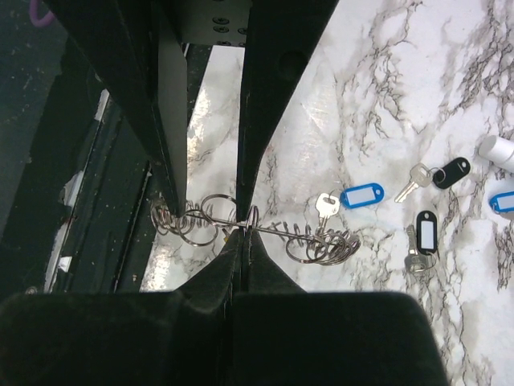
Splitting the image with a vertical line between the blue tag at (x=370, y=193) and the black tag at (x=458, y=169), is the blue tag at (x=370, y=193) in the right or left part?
Left.
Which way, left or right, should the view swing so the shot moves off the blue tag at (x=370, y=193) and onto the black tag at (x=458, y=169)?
Right.
